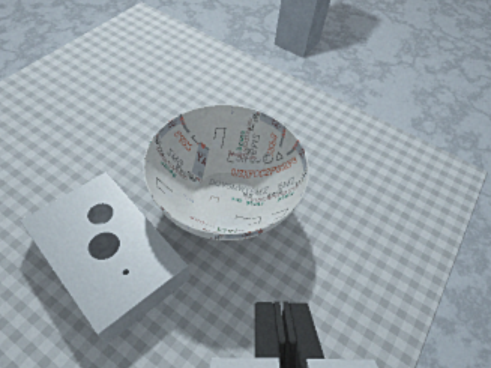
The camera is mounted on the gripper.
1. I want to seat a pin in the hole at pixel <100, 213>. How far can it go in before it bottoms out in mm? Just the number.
15
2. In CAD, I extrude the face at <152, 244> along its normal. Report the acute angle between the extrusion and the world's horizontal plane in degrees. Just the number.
90
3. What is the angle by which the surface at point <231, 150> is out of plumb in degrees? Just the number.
43
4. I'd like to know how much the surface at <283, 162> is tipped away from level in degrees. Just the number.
57
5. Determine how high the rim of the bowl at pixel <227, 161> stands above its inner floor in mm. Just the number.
69
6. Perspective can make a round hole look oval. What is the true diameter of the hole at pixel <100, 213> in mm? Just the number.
26
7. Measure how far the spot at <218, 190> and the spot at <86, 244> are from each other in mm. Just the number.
157
